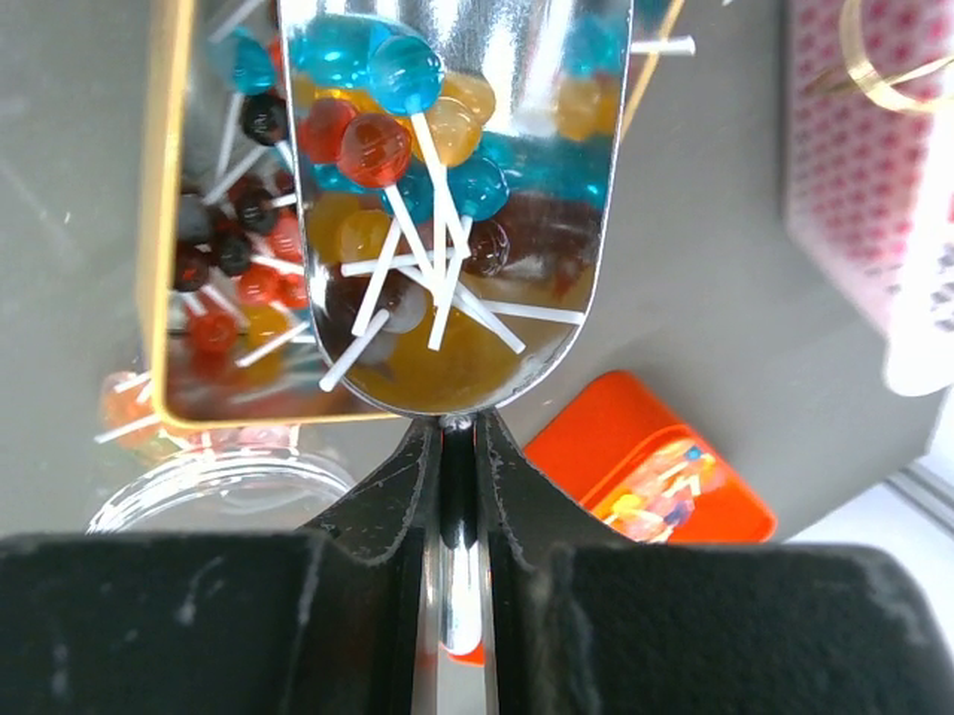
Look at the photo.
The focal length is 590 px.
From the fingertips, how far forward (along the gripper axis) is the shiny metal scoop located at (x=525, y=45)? About 41 millimeters
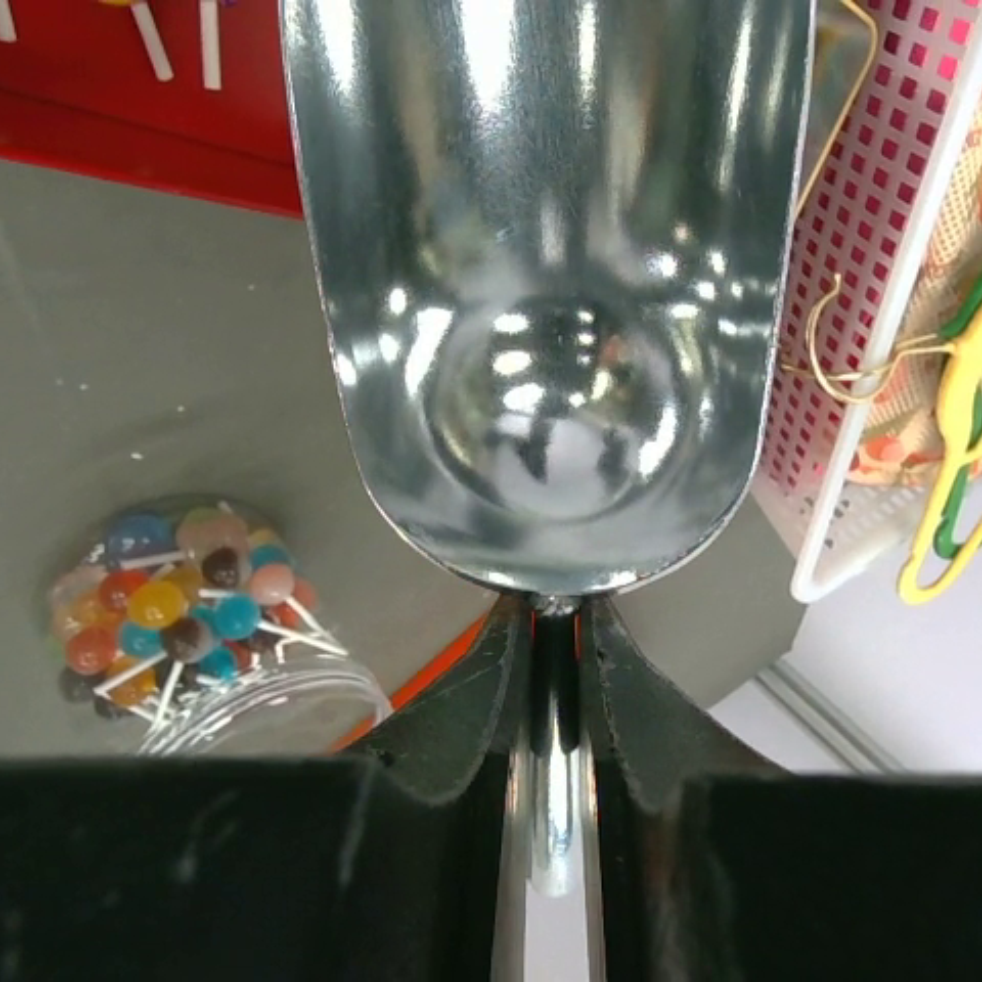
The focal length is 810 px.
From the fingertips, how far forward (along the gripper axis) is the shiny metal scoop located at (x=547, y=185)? About 12 millimeters
